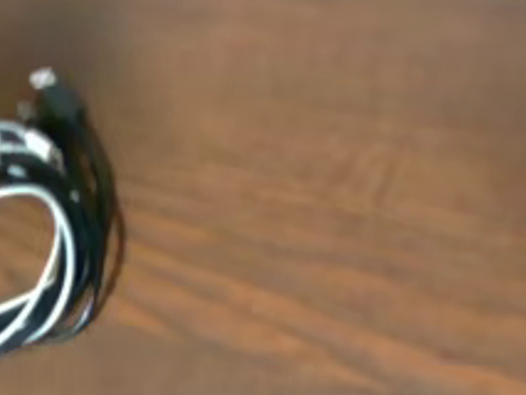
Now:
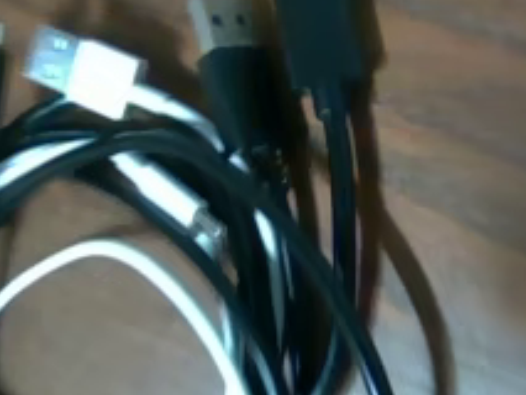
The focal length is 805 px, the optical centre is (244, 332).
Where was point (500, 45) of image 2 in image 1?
[207, 231]
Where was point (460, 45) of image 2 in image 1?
[193, 231]
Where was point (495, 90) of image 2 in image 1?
[205, 247]
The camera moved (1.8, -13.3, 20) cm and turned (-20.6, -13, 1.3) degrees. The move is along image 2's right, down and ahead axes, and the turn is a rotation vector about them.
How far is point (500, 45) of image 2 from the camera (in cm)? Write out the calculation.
In image 1: (207, 231)
Lens distortion: small
With the camera's turn undone = (207, 231) rotated by (20.6, 13, -1.3) degrees = (394, -99)
Shift in y = -99 - 45 = -144 px
Pixels from centre = -99 - 332 = -431 px
Depth = (focal length * move down - pixels from centre * move ahead) / shift = (805 * (-13.3) - (-431) * 20) / (-144) = (-10706.5 - (-8620)) / (-144) = -2086.5 / (-144) = 14.5 cm
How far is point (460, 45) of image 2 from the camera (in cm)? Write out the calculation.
In image 1: (193, 231)
Lens distortion: small
With the camera's turn undone = (193, 231) rotated by (20.6, 13, -1.3) degrees = (378, -97)
Shift in y = -97 - 45 = -142 px
Pixels from centre = -97 - 332 = -429 px
Depth = (focal length * move down - pixels from centre * move ahead) / shift = (805 * (-13.3) - (-429) * 20) / (-142) = (-10706.5 - (-8580)) / (-142) = -2126.5 / (-142) = 15.0 cm
